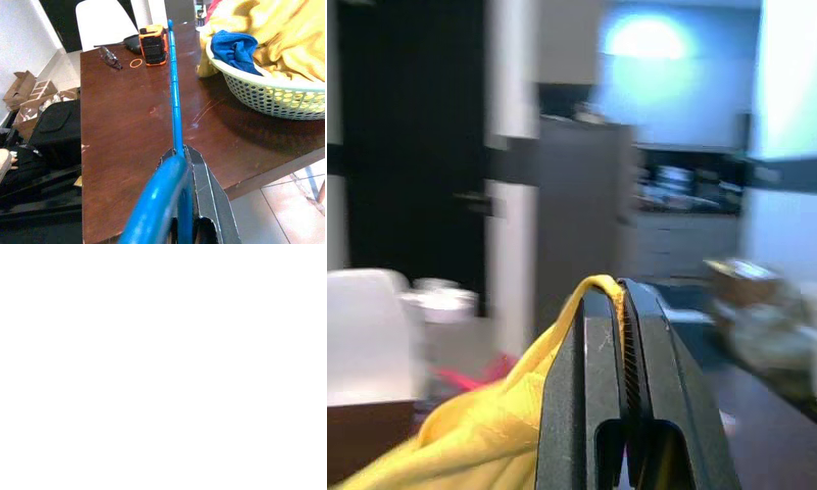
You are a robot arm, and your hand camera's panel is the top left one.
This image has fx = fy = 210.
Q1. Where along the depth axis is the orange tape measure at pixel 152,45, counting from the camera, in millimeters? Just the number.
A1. 491

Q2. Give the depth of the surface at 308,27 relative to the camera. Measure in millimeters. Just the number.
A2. 285

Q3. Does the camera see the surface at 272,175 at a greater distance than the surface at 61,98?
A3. no

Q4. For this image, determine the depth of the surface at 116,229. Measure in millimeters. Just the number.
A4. 229

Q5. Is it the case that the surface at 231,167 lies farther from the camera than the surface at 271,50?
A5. no

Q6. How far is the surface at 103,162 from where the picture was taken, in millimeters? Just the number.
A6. 306

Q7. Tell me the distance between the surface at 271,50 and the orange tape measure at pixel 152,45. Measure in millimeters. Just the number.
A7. 269

